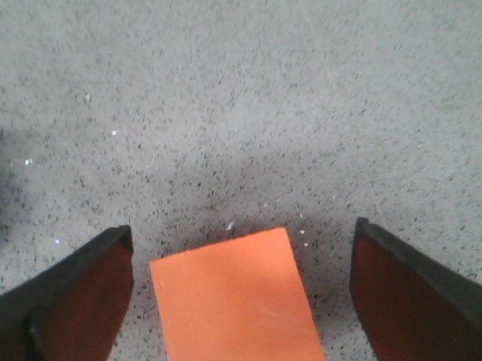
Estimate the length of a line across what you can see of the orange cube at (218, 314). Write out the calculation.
True span ≈ 5.8 cm
Endpoints: (163, 328), (305, 292)
Span in the image = √((305 - 163)² + (328 - 292)²) = 146 px
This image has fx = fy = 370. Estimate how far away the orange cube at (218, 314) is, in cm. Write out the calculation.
Distance from the camera = focal length × true span / span in the image = 370 × 5.8 / 146 = 14.7 cm
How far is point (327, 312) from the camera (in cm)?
20.8
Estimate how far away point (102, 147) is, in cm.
23.3
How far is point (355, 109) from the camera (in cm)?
26.4
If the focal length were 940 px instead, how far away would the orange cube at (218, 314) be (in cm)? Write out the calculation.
Distance from the camera = focal length × true span / span in the image = 940 × 5.8 / 146 = 37.3 cm
